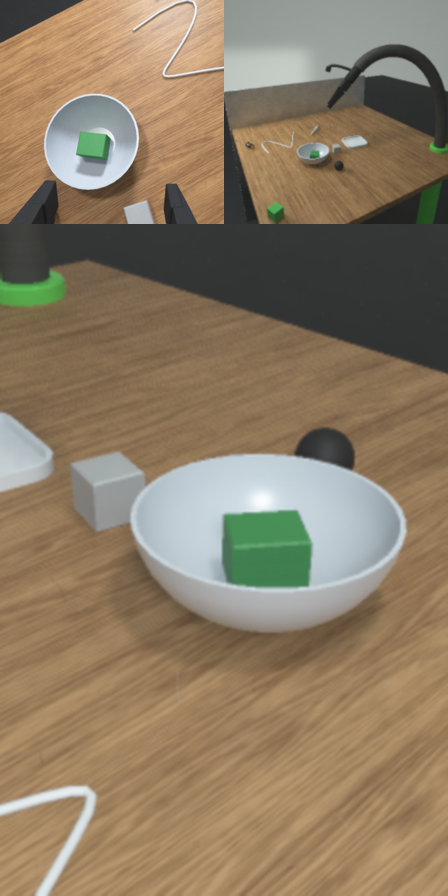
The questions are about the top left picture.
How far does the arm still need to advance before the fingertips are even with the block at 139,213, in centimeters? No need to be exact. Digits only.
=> 15
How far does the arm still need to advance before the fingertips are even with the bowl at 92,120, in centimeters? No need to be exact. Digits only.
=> 27
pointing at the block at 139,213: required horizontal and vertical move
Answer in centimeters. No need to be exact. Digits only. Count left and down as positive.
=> [-2, 16]
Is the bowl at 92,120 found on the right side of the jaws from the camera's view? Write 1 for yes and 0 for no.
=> 0
